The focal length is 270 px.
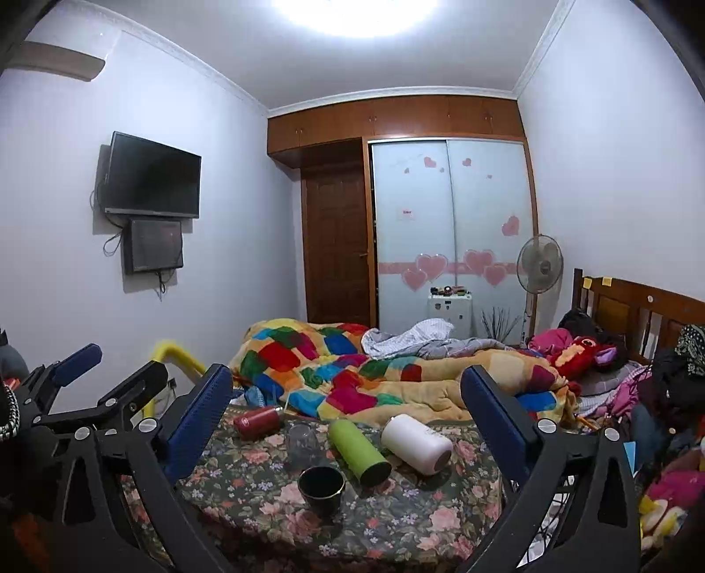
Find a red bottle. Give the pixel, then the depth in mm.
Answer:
(257,421), 570 mm

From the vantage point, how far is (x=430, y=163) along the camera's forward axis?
2156 millimetres

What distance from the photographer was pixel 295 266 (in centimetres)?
325.8

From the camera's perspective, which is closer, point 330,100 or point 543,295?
point 543,295

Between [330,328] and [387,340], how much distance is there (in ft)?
1.051

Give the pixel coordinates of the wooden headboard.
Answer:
(638,309)

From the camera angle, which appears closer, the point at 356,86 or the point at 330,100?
the point at 356,86

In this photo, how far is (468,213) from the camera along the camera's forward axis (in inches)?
83.82

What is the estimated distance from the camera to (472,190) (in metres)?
2.082

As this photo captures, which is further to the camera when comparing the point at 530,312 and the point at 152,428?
the point at 530,312

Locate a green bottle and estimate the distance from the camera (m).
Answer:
[359,451], 0.447 m

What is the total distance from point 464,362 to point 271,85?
2.576 m

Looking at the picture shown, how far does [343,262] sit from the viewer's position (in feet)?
10.191

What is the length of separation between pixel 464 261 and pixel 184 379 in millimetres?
2360

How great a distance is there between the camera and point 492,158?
6.477 feet

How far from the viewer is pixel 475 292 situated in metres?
2.196

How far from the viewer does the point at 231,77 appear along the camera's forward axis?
161.4cm

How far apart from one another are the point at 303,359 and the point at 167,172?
1.329 m

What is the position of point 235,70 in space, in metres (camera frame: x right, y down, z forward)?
(-0.881, -1.786, 1.528)

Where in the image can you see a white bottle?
(416, 443)

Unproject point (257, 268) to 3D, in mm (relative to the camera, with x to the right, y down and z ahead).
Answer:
(-800, -212, 2439)
